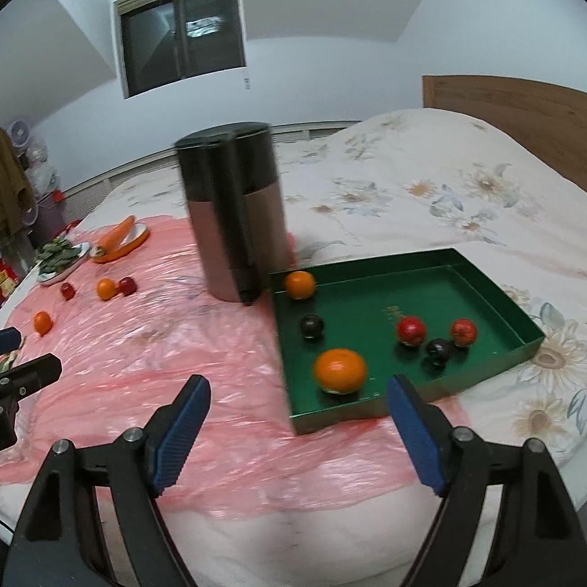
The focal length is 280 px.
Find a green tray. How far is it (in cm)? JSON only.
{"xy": [362, 296], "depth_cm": 36.3}
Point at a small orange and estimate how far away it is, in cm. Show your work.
Pixel: (340, 370)
Endpoints: (312, 371), (367, 371)
Size in pixels = 367 - 312 = 55 px
Actual size: about 4.8 cm
Distance = focal length * actual size / size in pixels = 280 * 4.8 / 55 = 24.4 cm
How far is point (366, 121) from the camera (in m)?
1.091
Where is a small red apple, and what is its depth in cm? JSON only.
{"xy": [126, 286], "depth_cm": 41.4}
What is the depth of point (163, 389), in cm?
25.3
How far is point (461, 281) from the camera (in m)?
0.372
